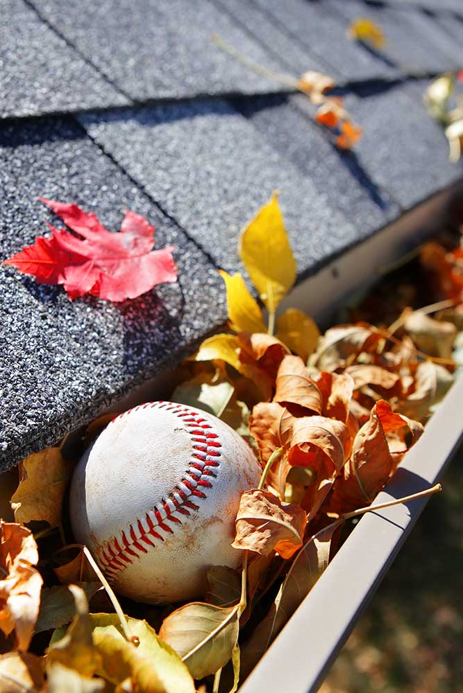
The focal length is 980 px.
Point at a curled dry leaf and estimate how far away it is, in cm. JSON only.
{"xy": [288, 597], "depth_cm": 35.9}
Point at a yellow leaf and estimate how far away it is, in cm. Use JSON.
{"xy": [268, 255], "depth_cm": 44.0}
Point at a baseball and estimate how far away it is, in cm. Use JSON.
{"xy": [161, 499], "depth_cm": 35.2}
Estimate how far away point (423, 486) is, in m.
0.38
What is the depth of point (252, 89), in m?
0.57
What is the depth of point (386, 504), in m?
0.37
